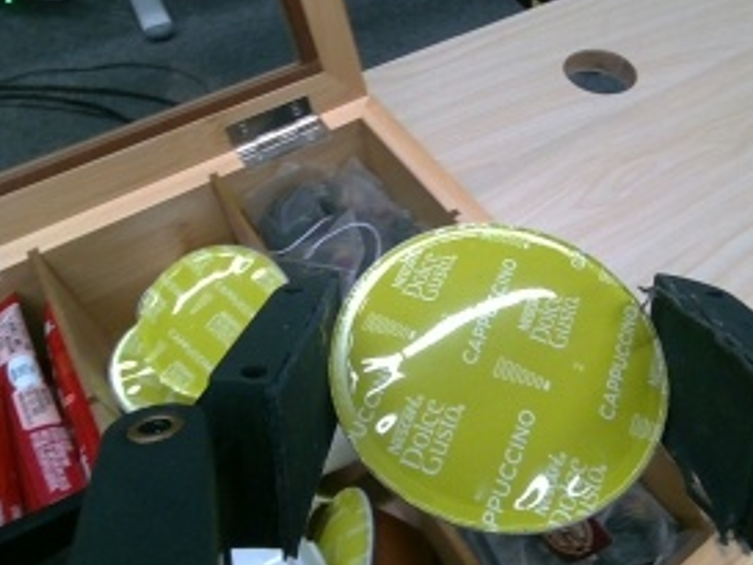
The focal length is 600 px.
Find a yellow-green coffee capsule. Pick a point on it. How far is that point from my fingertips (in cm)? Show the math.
Where the fingertips would meet: pixel (498, 329), depth ≈ 11.4 cm
Yellow-green coffee capsule: pixel (497, 376), depth ≈ 8.0 cm
Forward = object depth - fingertip depth = 8.0 - 11.4 = -3.4 cm
Right of the fingertips ≈ -0.3 cm
Down from the fingertips ≈ 0.4 cm
Distance = sqrt(forward^2 + right^2 + down^2) = sqrt((-3.4)^2 + (-0.3)^2 + 0.4^2) = 3.4 cm
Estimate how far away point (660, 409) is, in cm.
8.0
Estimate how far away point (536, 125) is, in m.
0.377
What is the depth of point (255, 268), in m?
0.210
